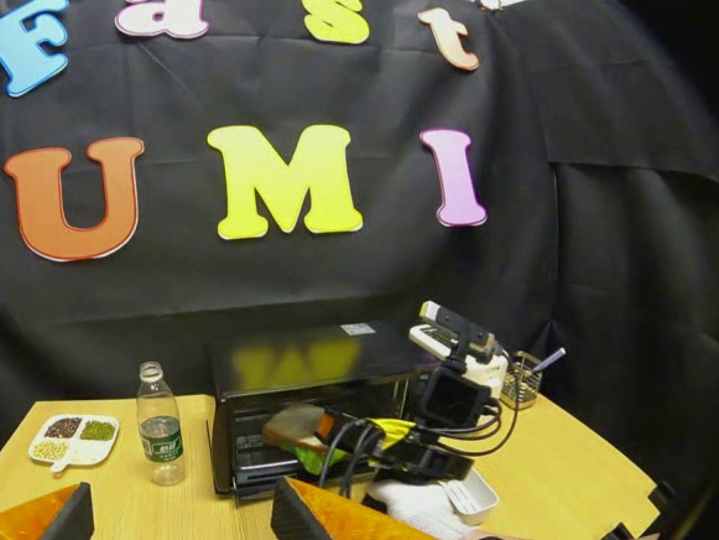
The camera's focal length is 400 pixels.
Q: What's the range from the camera to the point at <223, 31>?
A: 75.4 centimeters
Q: Depth-wise, how much farther is the point at <392, 322> than the point at <62, 353>?
A: 34.4 centimeters
Q: Find the depth of the point at <144, 500>.
A: 38.9 centimeters
Q: In this image, which is closer: the point at <303, 479> or the point at <521, 285>?
A: The point at <303, 479>
Q: Find the distance between the point at <316, 66> and the camera.
A: 87.7 centimeters
Q: How far does the point at <62, 353> sit from the point at <521, 285>?
A: 123.6 centimeters
